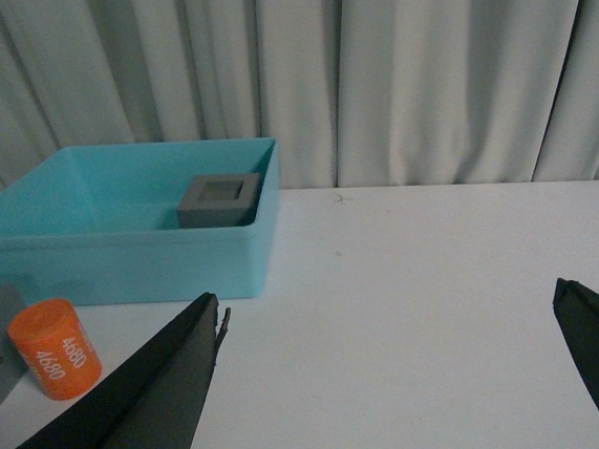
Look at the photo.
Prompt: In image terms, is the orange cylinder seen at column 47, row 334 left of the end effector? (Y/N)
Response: Y

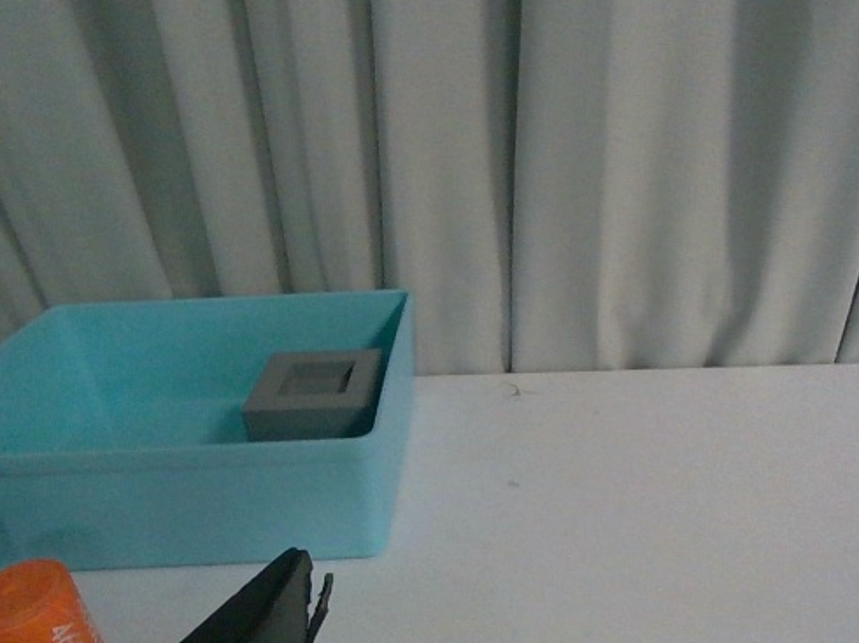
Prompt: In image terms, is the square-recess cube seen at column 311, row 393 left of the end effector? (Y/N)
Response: Y

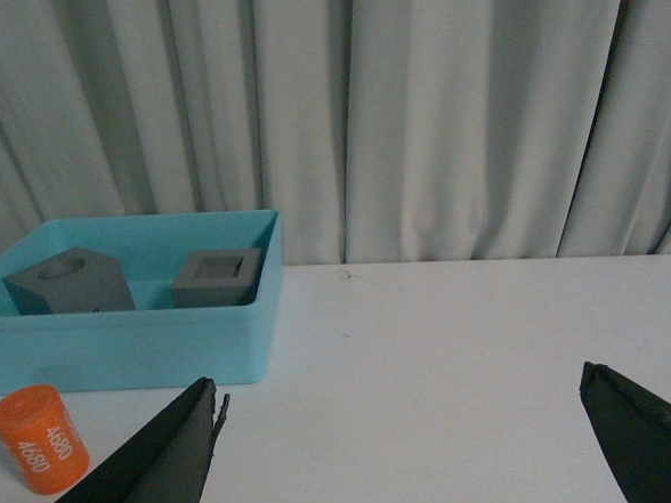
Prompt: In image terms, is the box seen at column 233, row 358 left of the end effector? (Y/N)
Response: Y

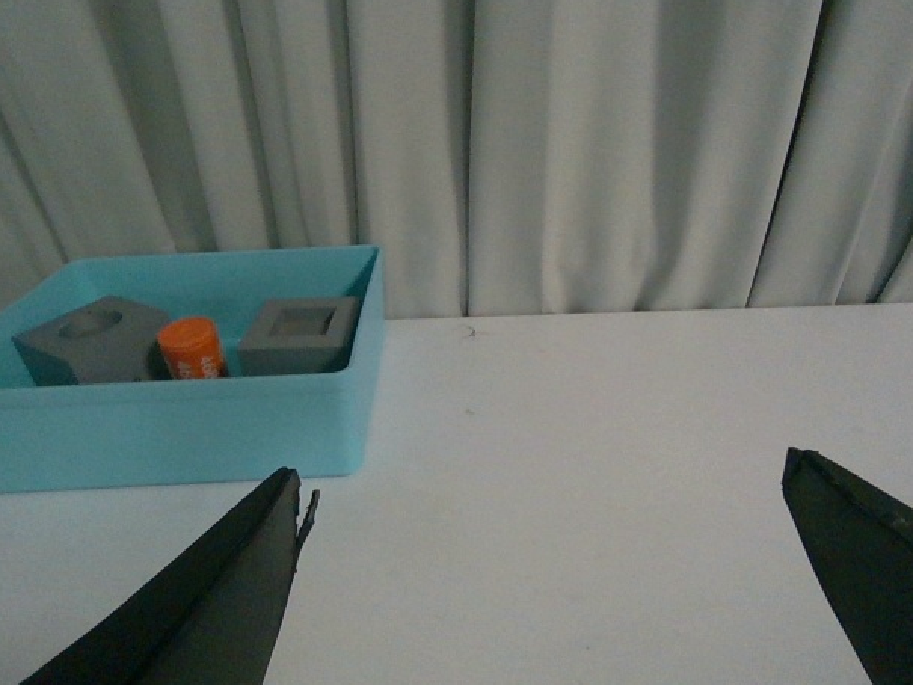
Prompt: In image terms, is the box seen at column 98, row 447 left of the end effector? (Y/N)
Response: Y

